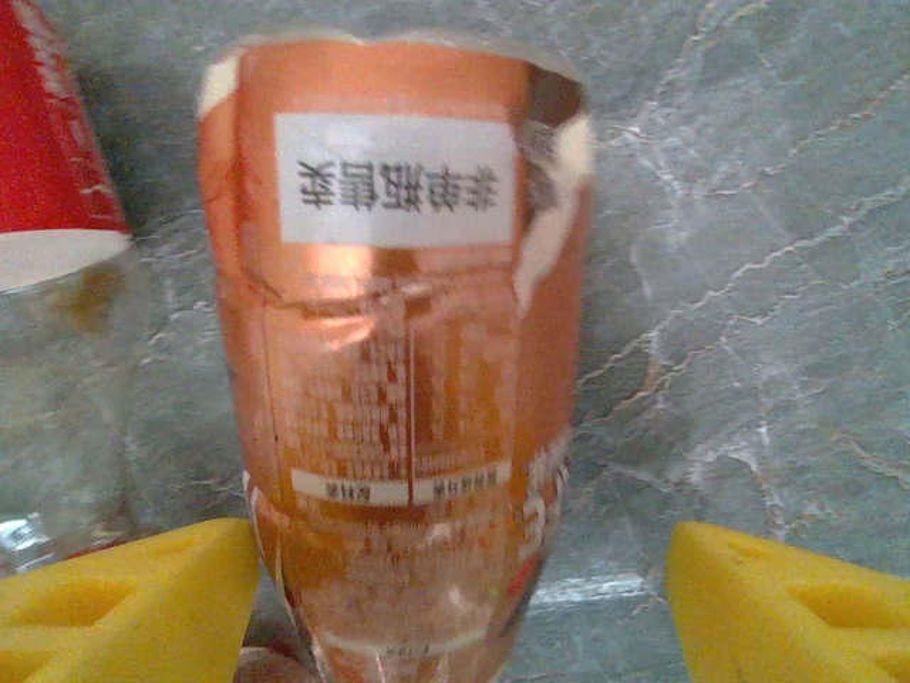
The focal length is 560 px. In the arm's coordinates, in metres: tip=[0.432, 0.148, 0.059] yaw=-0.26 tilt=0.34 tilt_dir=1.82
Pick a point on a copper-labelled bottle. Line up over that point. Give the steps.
Copper-labelled bottle: pixel (398, 355)
Going straight down, the gripper lands at: (463, 546)
Error right in the picture ≈ -0.005 m
Error up in the picture ≈ 0.037 m
Picture right, in the arm's axes = (cos(yaw), sin(yaw)) = (cos(-0.26), sin(-0.26)) = (0.966, -0.257)
Picture up, in the arm's axes = (-sin(yaw), cos(yaw)) = (0.257, 0.966)
Move = error right * picture right + error up * picture up = -0.005 * (0.966, -0.257) + 0.037 * (0.257, 0.966) = (0.005, 0.037) m
Target = tip + move = (0.432, 0.148) + (0.005, 0.037) = (0.437, 0.185) m
Distance to move = sqrt(0.005^2 + 0.037^2) = 0.037 m
Lined up to begin with (within 0.02 m)? 0.037 >= 0.02, so no
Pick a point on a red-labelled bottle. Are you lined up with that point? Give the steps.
Red-labelled bottle: pixel (44, 127)
Going straight down, the gripper lands at: (463, 546)
Error right in the picture ≈ -0.077 m
Error up in the picture ≈ 0.071 m
Picture right, in the arm's axes = (cos(yaw), sin(yaw)) = (cos(-0.26), sin(-0.26)) = (0.966, -0.257)
Picture up, in the arm's axes = (-sin(yaw), cos(yaw)) = (0.257, 0.966)
Move = error right * picture right + error up * picture up = -0.077 * (0.966, -0.257) + 0.071 * (0.257, 0.966) = (-0.056, 0.088) m
Target = tip + move = (0.432, 0.148) + (-0.056, 0.088) = (0.376, 0.236) m
Distance to move = sqrt((-0.056)^2 + 0.088^2) = 0.104 m
Lined up (within 0.02 m)? 0.104 >= 0.02, so no
